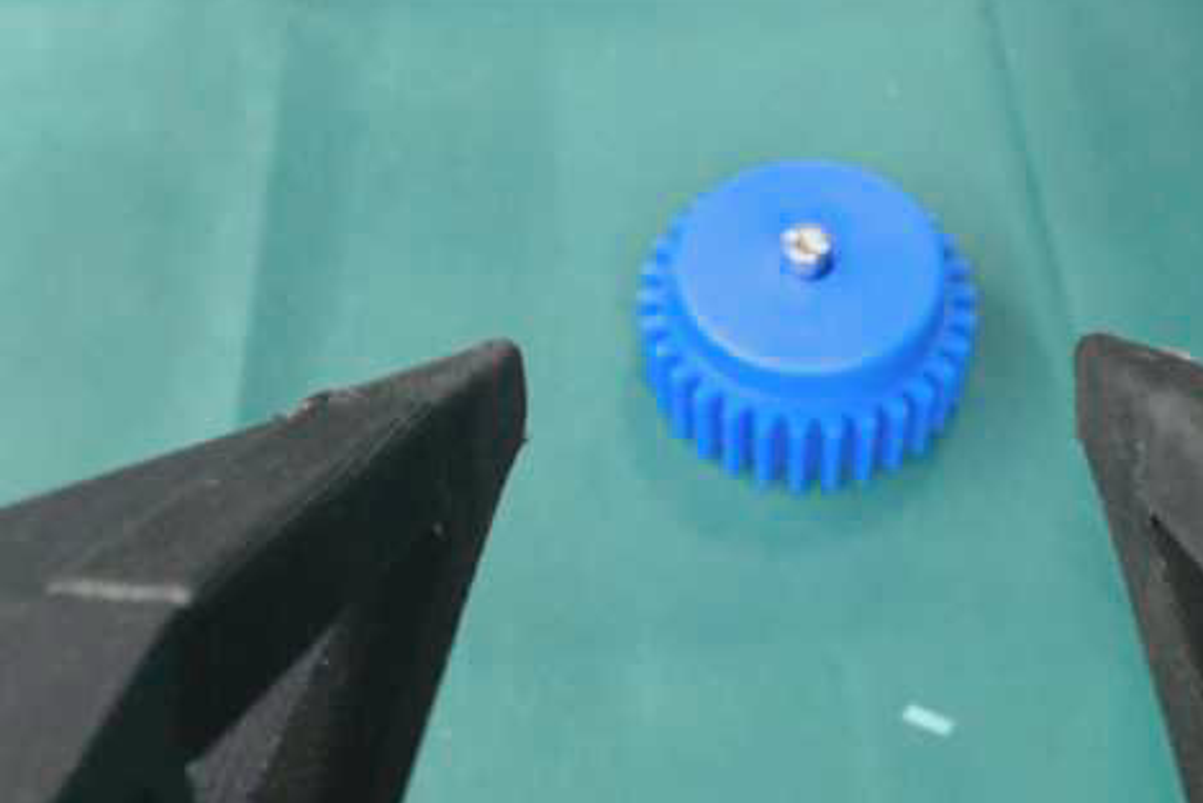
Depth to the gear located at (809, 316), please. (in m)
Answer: 0.421 m
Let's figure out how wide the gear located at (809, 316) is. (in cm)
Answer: 8.8 cm
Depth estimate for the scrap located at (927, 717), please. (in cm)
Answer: 40.0 cm
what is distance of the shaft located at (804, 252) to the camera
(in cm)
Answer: 42.9 cm
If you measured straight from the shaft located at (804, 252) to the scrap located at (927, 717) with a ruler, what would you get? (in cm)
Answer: 12.0 cm
